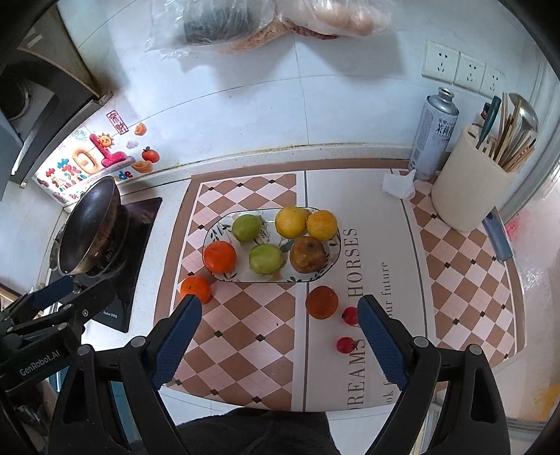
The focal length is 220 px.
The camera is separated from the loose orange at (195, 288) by 37.9 cm.
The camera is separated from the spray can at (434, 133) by 33.0 cm.
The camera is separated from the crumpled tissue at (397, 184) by 44.8 cm.
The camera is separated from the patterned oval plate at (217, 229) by 46.1 cm.
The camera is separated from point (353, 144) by 48.8 cm.
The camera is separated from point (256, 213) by 46.0 cm.
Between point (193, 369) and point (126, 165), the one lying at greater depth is point (126, 165).
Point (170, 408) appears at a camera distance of 30.8 cm.
